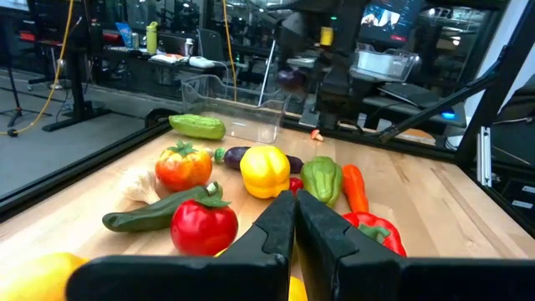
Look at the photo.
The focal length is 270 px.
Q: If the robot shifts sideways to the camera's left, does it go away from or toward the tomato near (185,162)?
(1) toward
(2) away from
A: 1
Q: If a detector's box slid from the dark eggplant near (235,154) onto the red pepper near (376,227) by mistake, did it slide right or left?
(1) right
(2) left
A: 1
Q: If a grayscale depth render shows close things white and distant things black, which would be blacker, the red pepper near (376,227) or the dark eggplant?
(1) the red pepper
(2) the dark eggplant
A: 2
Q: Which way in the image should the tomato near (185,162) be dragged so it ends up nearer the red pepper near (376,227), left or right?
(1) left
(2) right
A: 2
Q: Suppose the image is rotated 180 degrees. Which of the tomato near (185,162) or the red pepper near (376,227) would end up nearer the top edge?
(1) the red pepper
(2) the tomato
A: 1
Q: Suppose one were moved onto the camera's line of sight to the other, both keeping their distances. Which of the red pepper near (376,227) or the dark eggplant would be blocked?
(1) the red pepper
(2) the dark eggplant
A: 2
